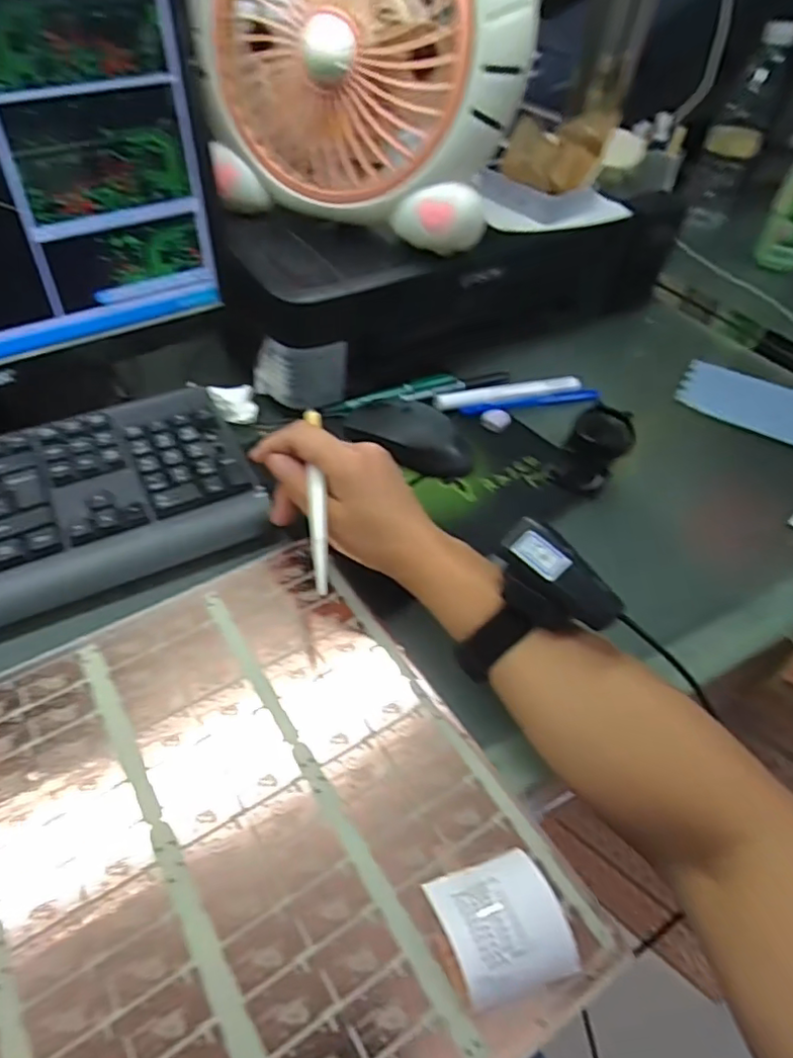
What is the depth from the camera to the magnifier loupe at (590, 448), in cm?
48.9
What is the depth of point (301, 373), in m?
0.529
